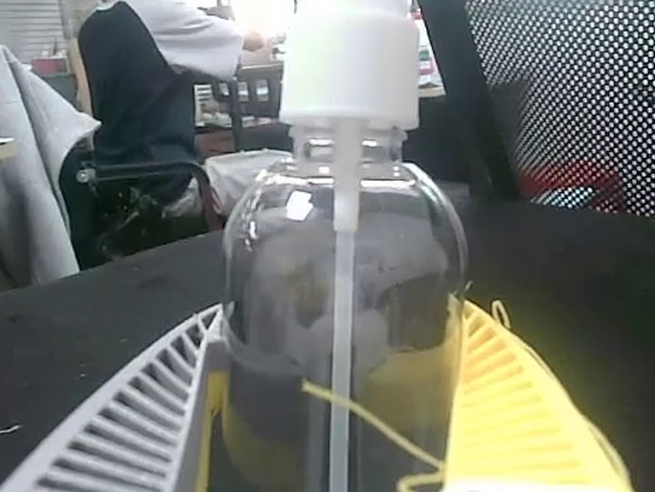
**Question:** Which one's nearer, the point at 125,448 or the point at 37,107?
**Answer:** the point at 125,448

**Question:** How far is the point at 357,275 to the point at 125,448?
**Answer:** 4 cm

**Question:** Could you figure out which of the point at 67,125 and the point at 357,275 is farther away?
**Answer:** the point at 67,125

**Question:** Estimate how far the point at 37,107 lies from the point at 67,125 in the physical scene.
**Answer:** 7 cm

